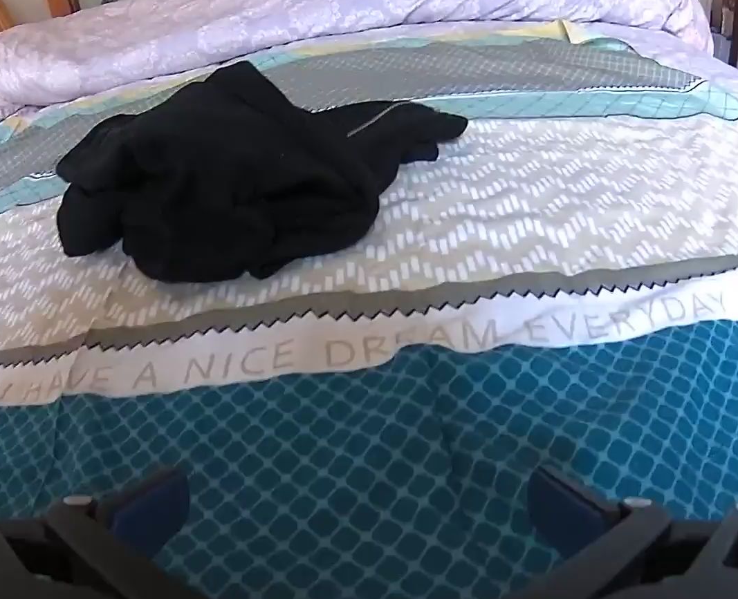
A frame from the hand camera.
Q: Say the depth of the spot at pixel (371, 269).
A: 27.6 centimetres.
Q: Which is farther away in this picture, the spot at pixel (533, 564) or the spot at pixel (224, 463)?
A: The spot at pixel (224, 463).
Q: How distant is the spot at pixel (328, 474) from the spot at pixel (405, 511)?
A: 3.1 centimetres.
